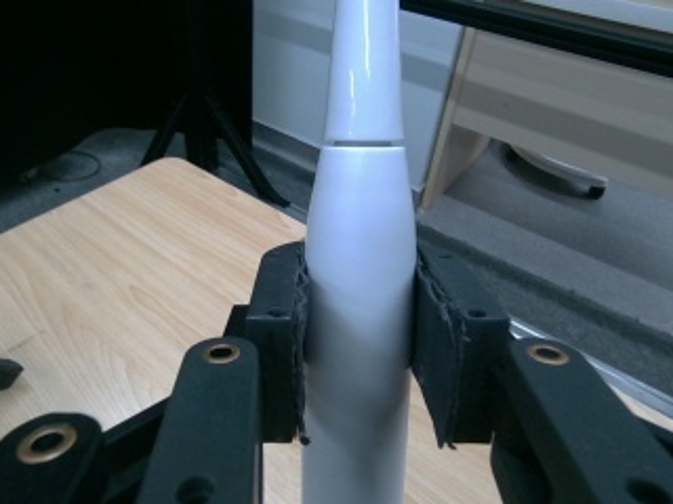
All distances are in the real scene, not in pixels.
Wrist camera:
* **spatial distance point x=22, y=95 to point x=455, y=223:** 1.38 meters
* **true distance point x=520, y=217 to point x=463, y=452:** 1.38 meters
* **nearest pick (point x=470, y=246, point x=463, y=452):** Point x=463, y=452
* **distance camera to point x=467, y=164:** 1.76 meters
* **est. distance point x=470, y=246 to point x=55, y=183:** 1.39 meters
